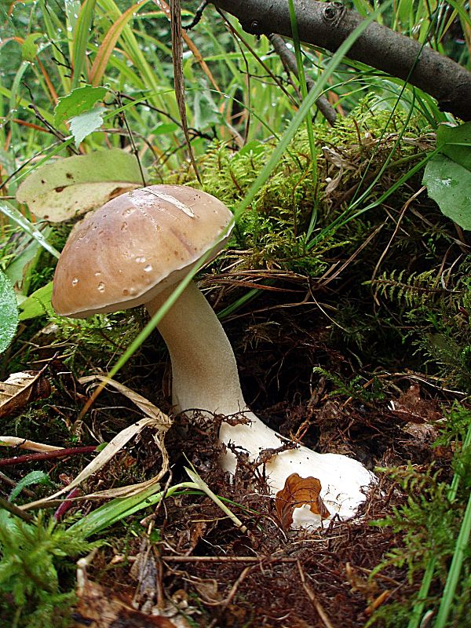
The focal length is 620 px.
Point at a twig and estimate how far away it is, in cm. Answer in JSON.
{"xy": [226, 559], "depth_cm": 19.8}
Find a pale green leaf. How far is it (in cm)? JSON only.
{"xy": [79, 183], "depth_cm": 33.5}
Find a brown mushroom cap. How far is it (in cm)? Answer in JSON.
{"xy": [136, 248], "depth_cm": 21.7}
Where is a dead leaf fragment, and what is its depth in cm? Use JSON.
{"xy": [299, 498], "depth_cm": 23.7}
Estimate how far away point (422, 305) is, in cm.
26.7
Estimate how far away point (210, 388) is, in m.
0.268
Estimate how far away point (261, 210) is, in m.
0.305
